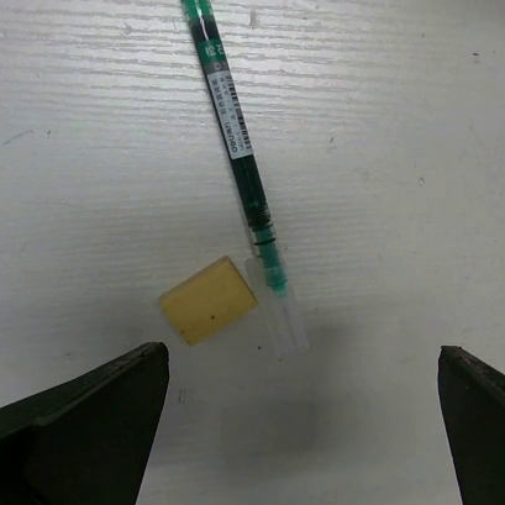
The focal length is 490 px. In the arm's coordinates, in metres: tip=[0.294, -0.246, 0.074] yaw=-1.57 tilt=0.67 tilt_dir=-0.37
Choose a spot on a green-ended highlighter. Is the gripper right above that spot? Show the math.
Green-ended highlighter: pixel (271, 283)
Spot straight below the gripper: (268, 305)
Offset right in the picture ~ 0.001 m
Offset up in the picture ~ 0.010 m
Picture right, in the arm's axes = (cos(yaw), sin(yaw)) = (cos(-1.57), sin(-1.57)) = (0.001, -1.000)
Picture up, in the arm's axes = (-sin(yaw), cos(yaw)) = (1.000, 0.001)
Move = offset right * picture right + offset up * picture up = 0.001 * (0.001, -1.000) + 0.010 * (1.000, 0.001) = (0.010, -0.001) m
New position = tip + move = (0.294, -0.246) + (0.010, -0.001) = (0.304, -0.247) m
Distance to move = sqrt(0.010**2 + (-0.001)**2) = 0.010 m
Lined up (within 0.02 m)? 0.010 < 0.02, so yes
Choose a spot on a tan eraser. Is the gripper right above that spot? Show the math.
Tan eraser: pixel (216, 296)
Spot straight below the gripper: (268, 305)
Offset right in the picture ~ -0.022 m
Offset up in the picture ~ 0.007 m
Picture right, in the arm's axes = (cos(yaw), sin(yaw)) = (cos(-1.57), sin(-1.57)) = (0.001, -1.000)
Picture up, in the arm's axes = (-sin(yaw), cos(yaw)) = (1.000, 0.001)
Move = offset right * picture right + offset up * picture up = -0.022 * (0.001, -1.000) + 0.007 * (1.000, 0.001) = (0.007, 0.022) m
New position = tip + move = (0.294, -0.246) + (0.007, 0.022) = (0.301, -0.224) m
Distance to move = sqrt(0.007**2 + 0.022**2) = 0.023 m
Lined up (within 0.02 m)? 0.023 >= 0.02, so no
